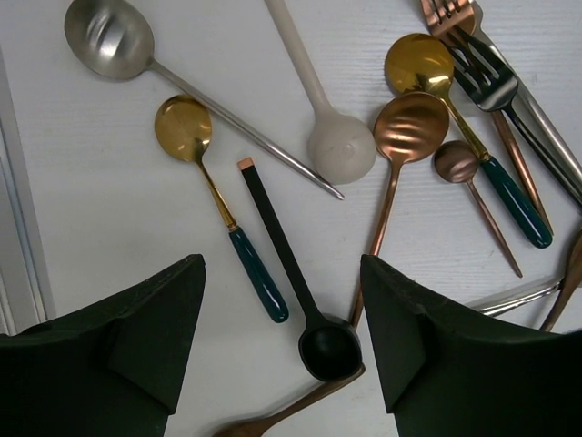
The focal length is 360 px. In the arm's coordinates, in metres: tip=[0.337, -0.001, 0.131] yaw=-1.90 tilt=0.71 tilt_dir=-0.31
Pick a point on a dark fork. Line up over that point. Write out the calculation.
Dark fork: at (489, 82)
Spot straight below the gripper: (288, 216)
Error right in the picture ≈ 0.131 m
Error up in the picture ≈ 0.090 m
Picture right, in the arm's axes = (cos(yaw), sin(yaw)) = (cos(-1.90), sin(-1.90)) = (-0.323, -0.946)
Picture up, in the arm's axes = (-sin(yaw), cos(yaw)) = (0.946, -0.323)
Move = error right * picture right + error up * picture up = 0.131 * (-0.323, -0.946) + 0.090 * (0.946, -0.323) = (0.043, -0.153) m
New position = tip + move = (0.337, -0.001) + (0.043, -0.153) = (0.380, -0.154) m
Length of the move = sqrt(0.043^2 + (-0.153)^2) = 0.159 m
Already lined up (within 0.02 m)? 0.159 >= 0.02, so no
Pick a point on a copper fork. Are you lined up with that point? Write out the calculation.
Copper fork: at (443, 14)
Spot straight below the gripper: (288, 216)
Error right in the picture ≈ 0.102 m
Error up in the picture ≈ 0.134 m
Picture right, in the arm's axes = (cos(yaw), sin(yaw)) = (cos(-1.90), sin(-1.90)) = (-0.323, -0.946)
Picture up, in the arm's axes = (-sin(yaw), cos(yaw)) = (0.946, -0.323)
Move = error right * picture right + error up * picture up = 0.102 * (-0.323, -0.946) + 0.134 * (0.946, -0.323) = (0.094, -0.140) m
New position = tip + move = (0.337, -0.001) + (0.094, -0.140) = (0.431, -0.141) m
Length of the move = sqrt(0.094^2 + (-0.140)^2) = 0.169 m
Lined up (within 0.02 m)? 0.169 >= 0.02, so no
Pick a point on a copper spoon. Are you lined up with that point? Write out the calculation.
Copper spoon: at (456, 159)
Spot straight below the gripper: (288, 216)
Error right in the picture ≈ 0.118 m
Error up in the picture ≈ 0.040 m
Picture right, in the arm's axes = (cos(yaw), sin(yaw)) = (cos(-1.90), sin(-1.90)) = (-0.323, -0.946)
Picture up, in the arm's axes = (-sin(yaw), cos(yaw)) = (0.946, -0.323)
Move = error right * picture right + error up * picture up = 0.118 * (-0.323, -0.946) + 0.040 * (0.946, -0.323) = (0.000, -0.125) m
New position = tip + move = (0.337, -0.001) + (0.000, -0.125) = (0.337, -0.126) m
Length of the move = sqrt(0.000^2 + (-0.125)^2) = 0.125 m
Lined up (within 0.02 m)? 0.125 >= 0.02, so no
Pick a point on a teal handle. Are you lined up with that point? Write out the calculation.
Teal handle: at (267, 291)
Spot straight below the gripper: (288, 216)
Error right in the picture ≈ -0.017 m
Error up in the picture ≈ -0.056 m
Picture right, in the arm's axes = (cos(yaw), sin(yaw)) = (cos(-1.90), sin(-1.90)) = (-0.323, -0.946)
Picture up, in the arm's axes = (-sin(yaw), cos(yaw)) = (0.946, -0.323)
Move = error right * picture right + error up * picture up = -0.017 * (-0.323, -0.946) + (-0.056) * (0.946, -0.323) = (-0.047, 0.034) m
New position = tip + move = (0.337, -0.001) + (-0.047, 0.034) = (0.290, 0.033) m
Length of the move = sqrt((-0.047)^2 + 0.034^2) = 0.058 m
Lined up (within 0.02 m)? 0.058 >= 0.02, so no
